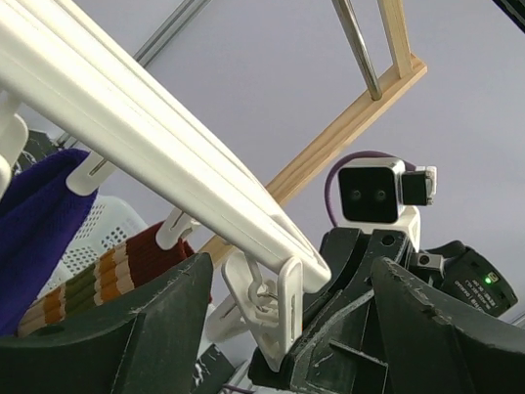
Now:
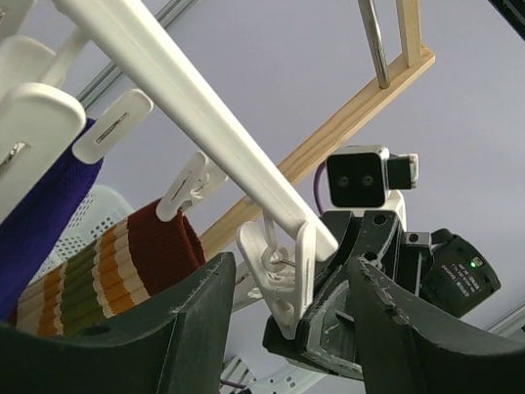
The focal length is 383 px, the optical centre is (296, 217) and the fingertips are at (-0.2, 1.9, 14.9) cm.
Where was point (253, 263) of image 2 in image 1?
[239, 295]
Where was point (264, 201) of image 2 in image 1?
[237, 241]
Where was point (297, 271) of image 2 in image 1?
[280, 309]
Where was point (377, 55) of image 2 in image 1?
[366, 68]
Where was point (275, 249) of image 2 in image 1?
[260, 283]
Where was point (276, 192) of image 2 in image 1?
[250, 231]
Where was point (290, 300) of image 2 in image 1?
[275, 335]
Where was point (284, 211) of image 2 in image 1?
[262, 249]
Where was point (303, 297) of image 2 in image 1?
[289, 332]
